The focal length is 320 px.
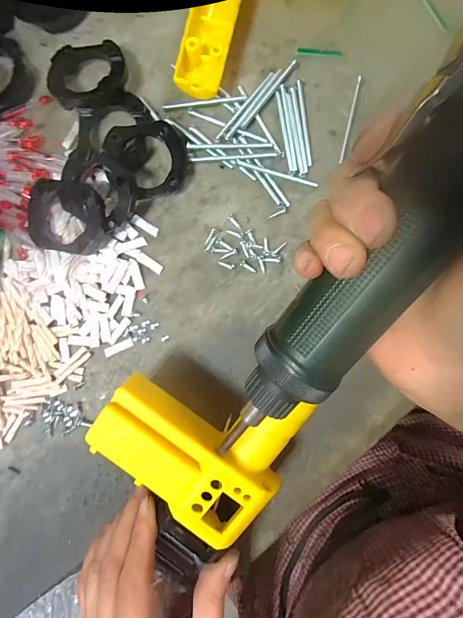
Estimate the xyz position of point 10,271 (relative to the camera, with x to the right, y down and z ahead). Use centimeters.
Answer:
(-16.9, -2.9, 24.1)

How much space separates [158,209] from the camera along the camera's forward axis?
241mm

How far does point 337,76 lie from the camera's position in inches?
9.14

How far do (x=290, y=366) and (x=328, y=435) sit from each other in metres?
0.125

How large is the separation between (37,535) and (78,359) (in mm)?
143

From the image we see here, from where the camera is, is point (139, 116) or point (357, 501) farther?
point (357, 501)

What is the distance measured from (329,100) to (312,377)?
0.210m

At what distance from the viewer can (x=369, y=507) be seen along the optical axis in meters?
0.314

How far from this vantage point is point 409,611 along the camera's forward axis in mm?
168

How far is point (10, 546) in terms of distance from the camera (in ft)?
0.809

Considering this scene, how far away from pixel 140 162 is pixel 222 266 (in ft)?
0.333

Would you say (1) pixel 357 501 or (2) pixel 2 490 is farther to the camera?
(1) pixel 357 501

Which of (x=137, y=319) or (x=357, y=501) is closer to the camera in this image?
(x=137, y=319)

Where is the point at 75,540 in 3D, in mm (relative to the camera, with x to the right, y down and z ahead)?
(-120, 178, 243)

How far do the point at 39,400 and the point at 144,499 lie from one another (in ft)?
0.369

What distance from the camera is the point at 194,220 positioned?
23.9 centimetres

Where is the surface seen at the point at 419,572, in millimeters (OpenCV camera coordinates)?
(106, 149, 178)

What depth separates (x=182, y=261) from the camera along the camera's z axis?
0.783ft

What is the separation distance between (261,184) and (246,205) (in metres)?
0.019

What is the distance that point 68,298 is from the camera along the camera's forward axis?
23.9 centimetres

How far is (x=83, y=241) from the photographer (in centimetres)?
22.1
